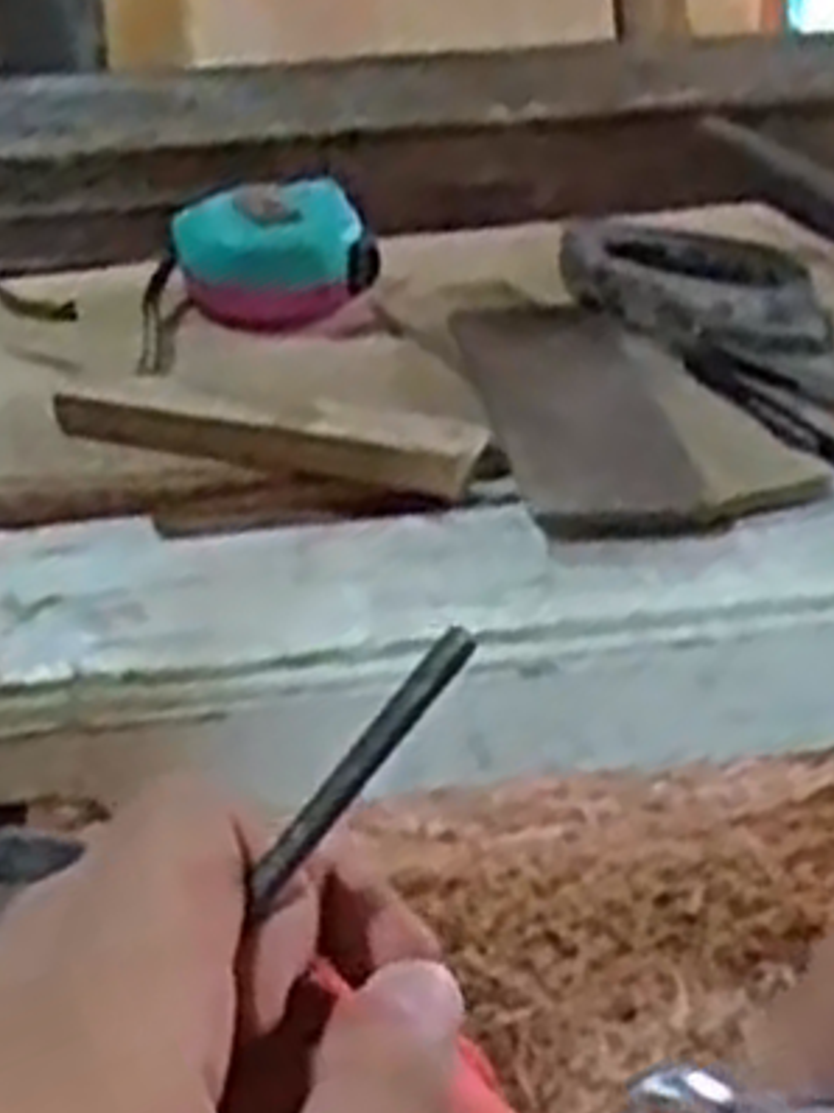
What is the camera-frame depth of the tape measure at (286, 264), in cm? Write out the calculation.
Edges: (171, 251), (378, 252)
Actual span across the view ≈ 8.8 cm
Span in pixels = √((378 − 171)² + (252 − 251)²) = 207 px
Focal length ≈ 2010 px
Depth = focal length × actual span / span in pixels = 2010 × 8.8 / 207 = 85.4 cm
